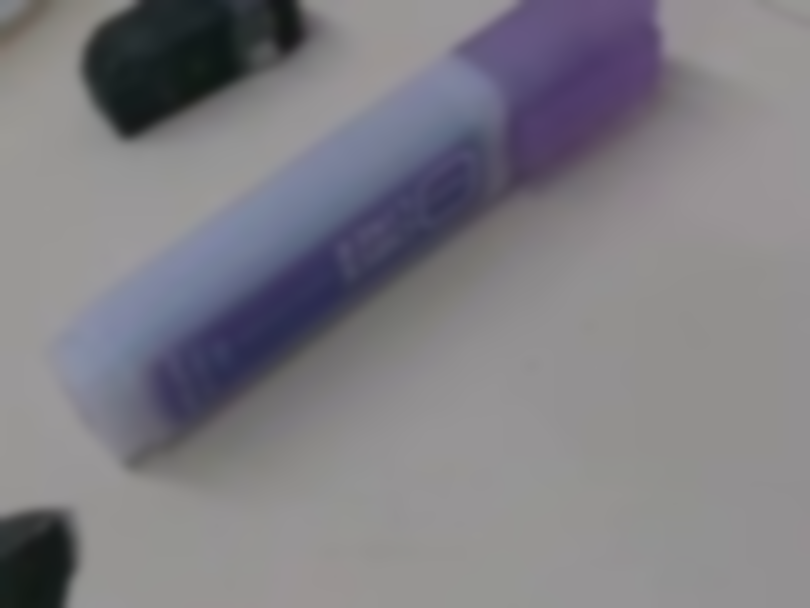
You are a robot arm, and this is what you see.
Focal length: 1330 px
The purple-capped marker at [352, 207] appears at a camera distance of 20 cm.
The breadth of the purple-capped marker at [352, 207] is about 2 cm.
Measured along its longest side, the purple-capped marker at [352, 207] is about 11 cm.
